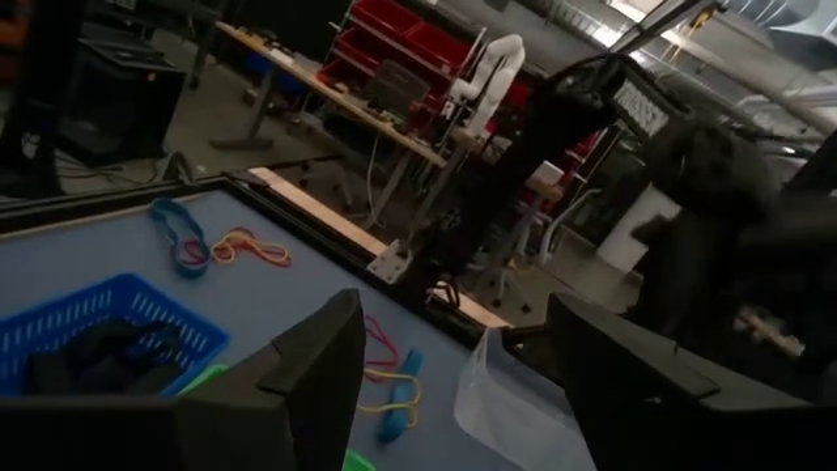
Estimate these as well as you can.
- Based on the wrist camera, what up or down move of the end effector aligns it with the blue basket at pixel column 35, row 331? Give it in inches. Tell me briefly.
- A correction of 4.3 inches down.
- Does the blue basket lie left or right of the jaws? Tell me briefly.
- Confirmed: left.
- How far forward until the jaws are level with the blue basket? Give it in inches. Tell me briefly.
- Still 6.4 inches.
